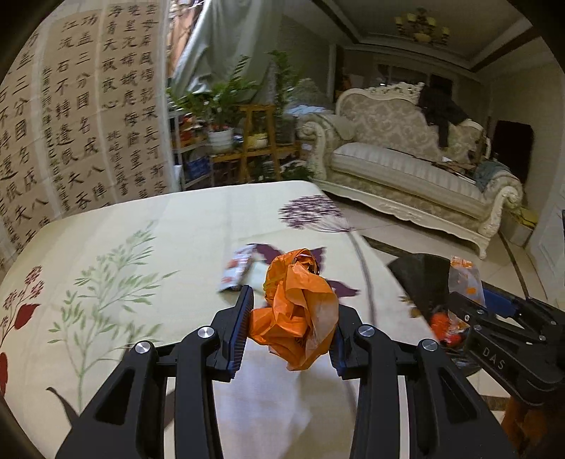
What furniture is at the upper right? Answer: It is an ornate, pale sofa with a striped seat.
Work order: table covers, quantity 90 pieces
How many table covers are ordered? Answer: The work order lists 90 pieces.
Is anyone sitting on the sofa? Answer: No, nobody is sitting on the sofa.
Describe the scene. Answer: A black gripper holds a crumpled orange item over a table in a living room. Another black gripper is at the right, near a dark container. Behind the table are an ornate sofa, potted plants and a curtain with writing on it.
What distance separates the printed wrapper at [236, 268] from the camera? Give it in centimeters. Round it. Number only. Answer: 22
